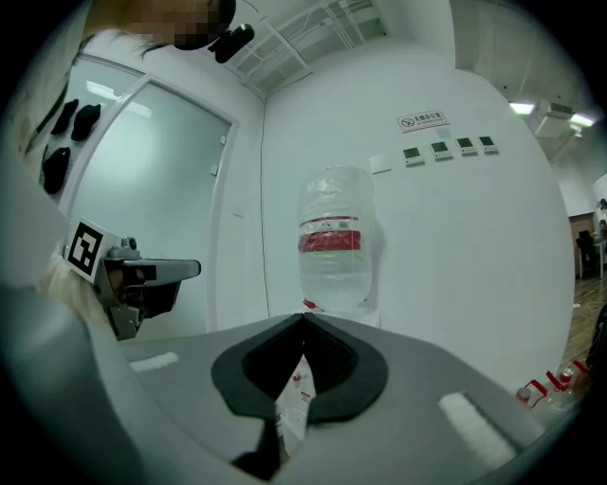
Q: depth from camera for the point at (296, 146)
Report lengths in m.
A: 0.913 m
Q: Tell me how far into the scene the point at (403, 282) sits, measured from the camera. Report lengths in m.
A: 0.483 m
Q: Of the point at (262, 311) and the point at (326, 170), which lies nearer to the camera?
A: the point at (326, 170)
